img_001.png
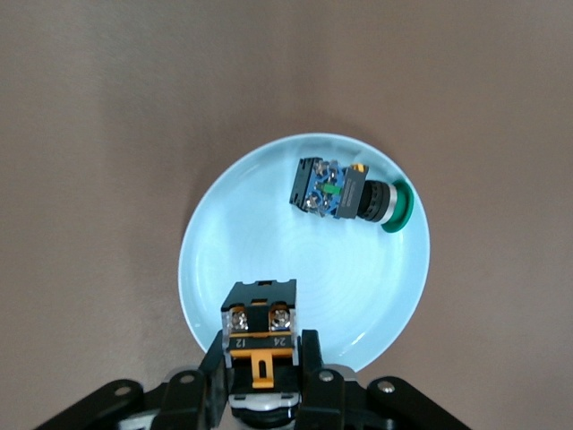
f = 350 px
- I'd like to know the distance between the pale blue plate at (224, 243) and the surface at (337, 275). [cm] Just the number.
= 9.0
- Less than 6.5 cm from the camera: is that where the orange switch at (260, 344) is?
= no
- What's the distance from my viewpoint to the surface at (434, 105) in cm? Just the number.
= 26.7
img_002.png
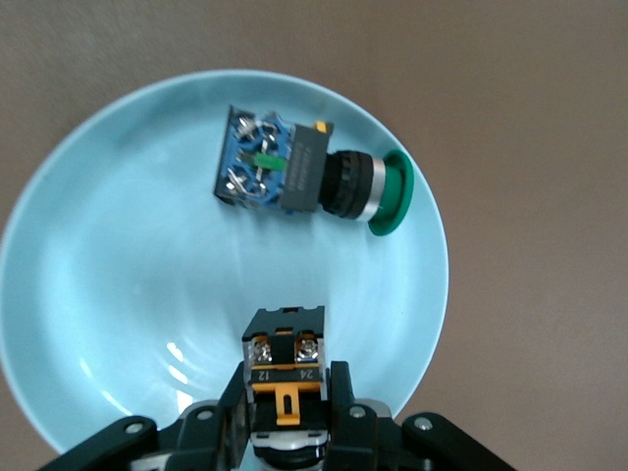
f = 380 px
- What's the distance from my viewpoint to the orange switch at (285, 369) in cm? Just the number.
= 13.1
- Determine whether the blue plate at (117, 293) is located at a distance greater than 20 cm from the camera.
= no
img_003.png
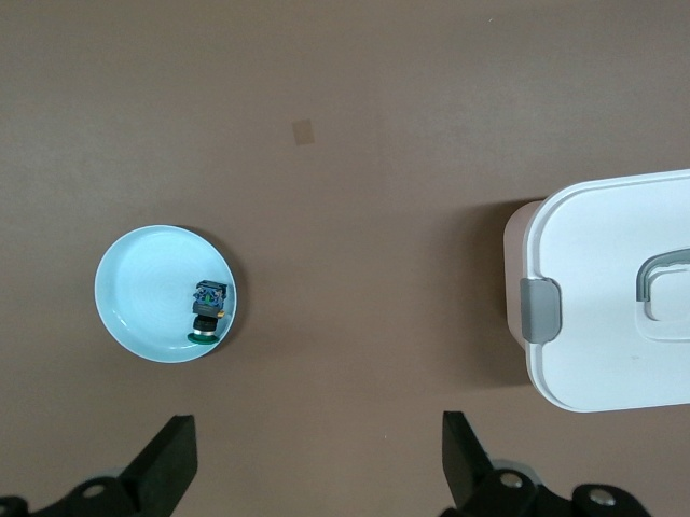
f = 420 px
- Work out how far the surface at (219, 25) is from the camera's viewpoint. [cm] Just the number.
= 50.6
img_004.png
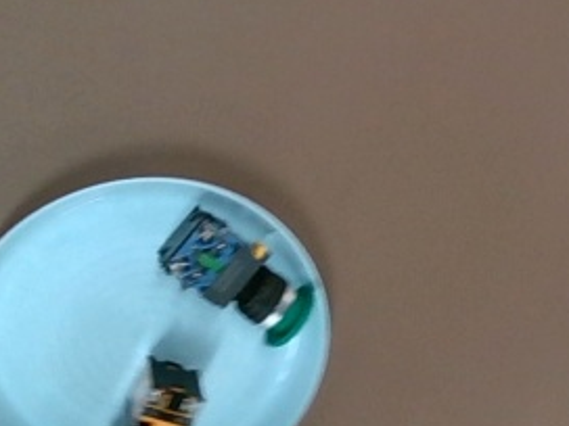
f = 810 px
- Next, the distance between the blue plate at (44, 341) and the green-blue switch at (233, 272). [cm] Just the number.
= 10.5
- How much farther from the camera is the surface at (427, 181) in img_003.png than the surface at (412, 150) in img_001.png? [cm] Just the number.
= 26.8
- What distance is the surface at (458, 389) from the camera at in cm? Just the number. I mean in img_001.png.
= 33.1
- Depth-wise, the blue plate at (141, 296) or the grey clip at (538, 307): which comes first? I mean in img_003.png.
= grey clip
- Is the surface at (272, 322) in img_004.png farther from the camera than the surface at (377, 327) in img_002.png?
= yes
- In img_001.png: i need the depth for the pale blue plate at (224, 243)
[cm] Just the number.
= 23.6
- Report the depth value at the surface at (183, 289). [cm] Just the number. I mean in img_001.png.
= 22.0
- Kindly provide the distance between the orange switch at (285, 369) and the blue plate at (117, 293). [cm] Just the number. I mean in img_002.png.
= 8.0
